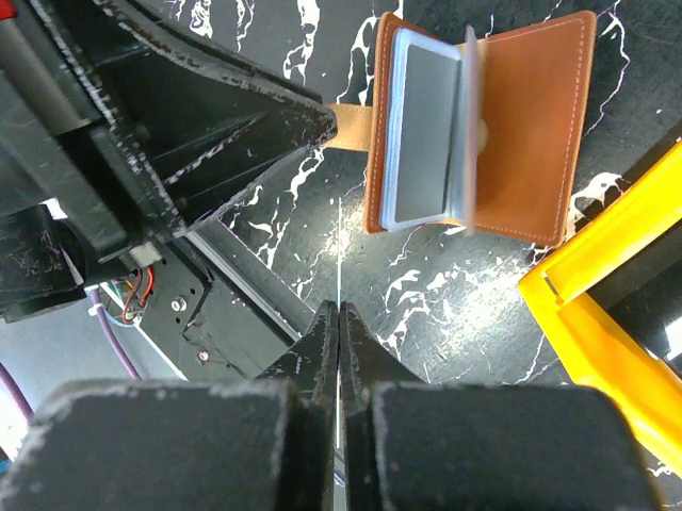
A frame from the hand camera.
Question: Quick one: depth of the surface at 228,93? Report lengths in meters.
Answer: The depth is 0.143 meters.

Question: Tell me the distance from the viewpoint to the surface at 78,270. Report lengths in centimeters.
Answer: Roughly 33.1 centimeters from the viewpoint.

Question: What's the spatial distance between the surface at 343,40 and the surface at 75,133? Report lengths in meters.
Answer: Approximately 0.201 meters.

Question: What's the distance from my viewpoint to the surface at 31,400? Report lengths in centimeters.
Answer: It's roughly 57.7 centimeters from the lens.

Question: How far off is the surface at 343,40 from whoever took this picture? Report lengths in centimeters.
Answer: The depth is 26.9 centimeters.

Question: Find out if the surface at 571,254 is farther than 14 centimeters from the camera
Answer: yes

